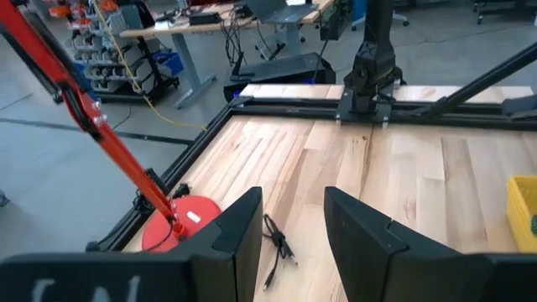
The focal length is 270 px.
1. Teleop check — nudging the hand 6 inches forward, would it still be short of the yellow bin near (523, 184)?
yes
2. Estimate how far the yellow bin near (523, 184) sits to the left or right of the gripper tips. Use inches.
right 13.5 inches
